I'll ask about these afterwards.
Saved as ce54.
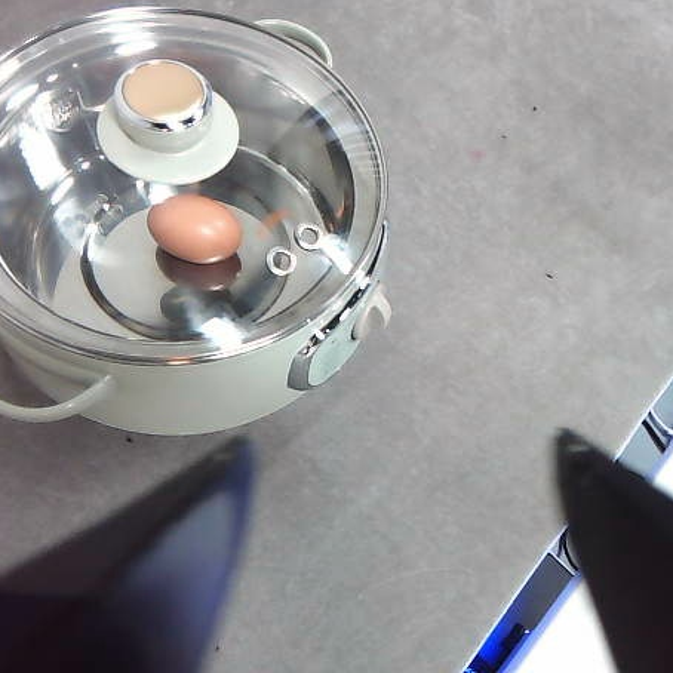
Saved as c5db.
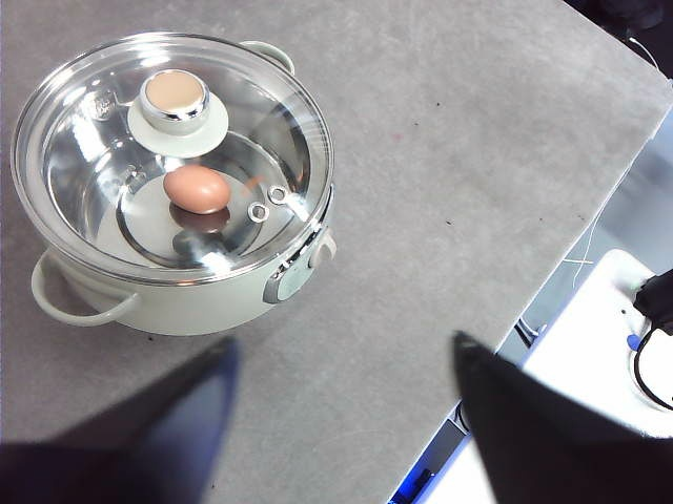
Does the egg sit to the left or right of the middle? left
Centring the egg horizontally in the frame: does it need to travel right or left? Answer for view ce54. right
